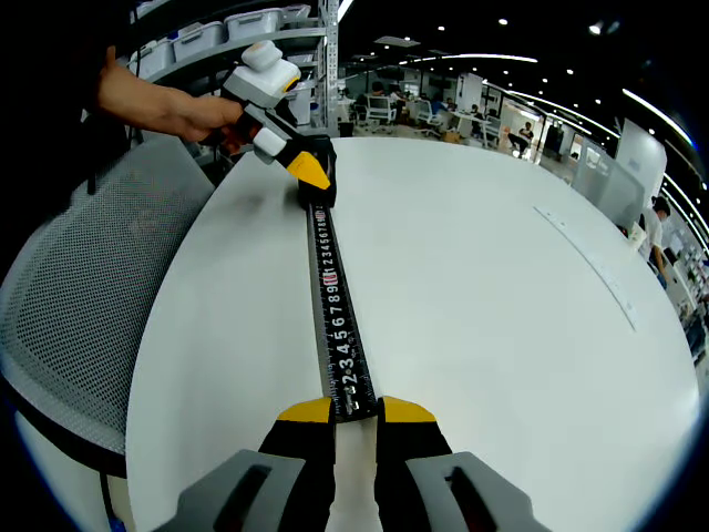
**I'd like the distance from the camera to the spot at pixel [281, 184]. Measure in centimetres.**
Looks like 33 centimetres.

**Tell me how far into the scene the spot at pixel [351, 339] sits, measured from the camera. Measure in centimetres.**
Roughly 15 centimetres.

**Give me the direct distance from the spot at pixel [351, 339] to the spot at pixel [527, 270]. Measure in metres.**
Roughly 0.20 metres.

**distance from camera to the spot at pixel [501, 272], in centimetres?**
It's roughly 20 centimetres from the lens.

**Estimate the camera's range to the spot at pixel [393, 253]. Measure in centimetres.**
About 22 centimetres from the camera.

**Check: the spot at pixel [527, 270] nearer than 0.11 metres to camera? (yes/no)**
no

